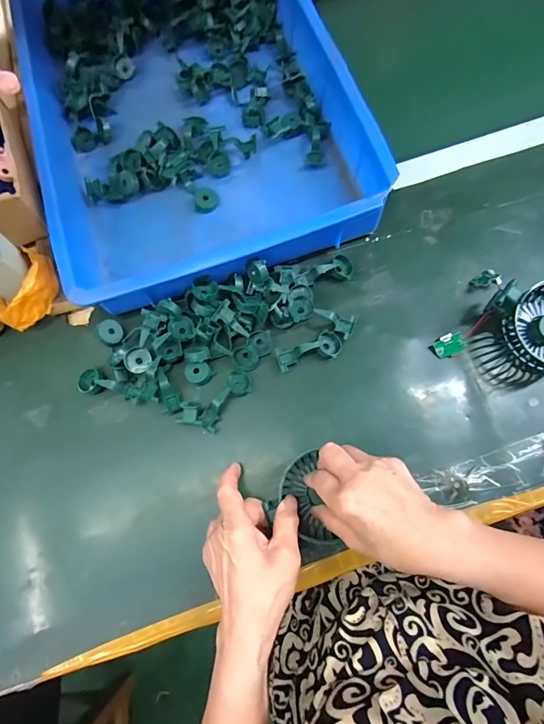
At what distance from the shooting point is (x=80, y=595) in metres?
0.380

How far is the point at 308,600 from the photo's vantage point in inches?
17.69

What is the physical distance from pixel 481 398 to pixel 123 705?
1.082m

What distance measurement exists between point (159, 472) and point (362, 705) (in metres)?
0.274

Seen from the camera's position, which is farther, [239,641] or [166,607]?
[166,607]

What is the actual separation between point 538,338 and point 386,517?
0.254 metres

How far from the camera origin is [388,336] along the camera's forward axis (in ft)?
1.433

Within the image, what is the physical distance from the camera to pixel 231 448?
0.420 metres

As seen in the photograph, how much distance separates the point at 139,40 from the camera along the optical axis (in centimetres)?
56.6

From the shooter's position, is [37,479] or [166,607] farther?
[37,479]

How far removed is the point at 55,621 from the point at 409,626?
13.57 inches

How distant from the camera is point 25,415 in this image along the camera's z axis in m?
0.435

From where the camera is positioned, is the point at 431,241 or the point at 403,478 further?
the point at 431,241

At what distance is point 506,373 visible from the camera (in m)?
0.440

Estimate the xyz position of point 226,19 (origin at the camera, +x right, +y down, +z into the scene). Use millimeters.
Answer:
(-63, -474, 559)

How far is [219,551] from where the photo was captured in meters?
0.321

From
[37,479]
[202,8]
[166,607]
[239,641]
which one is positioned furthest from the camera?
[202,8]

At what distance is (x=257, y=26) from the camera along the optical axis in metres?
0.557

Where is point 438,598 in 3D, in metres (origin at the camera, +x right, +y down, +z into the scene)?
(0.151, 0.216, 0.334)

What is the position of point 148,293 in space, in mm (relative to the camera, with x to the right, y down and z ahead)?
(-138, -76, 434)

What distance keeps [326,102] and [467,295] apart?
0.305 metres

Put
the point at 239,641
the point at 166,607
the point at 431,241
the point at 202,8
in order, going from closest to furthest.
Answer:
the point at 239,641 < the point at 166,607 < the point at 431,241 < the point at 202,8

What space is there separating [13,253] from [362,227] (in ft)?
1.266
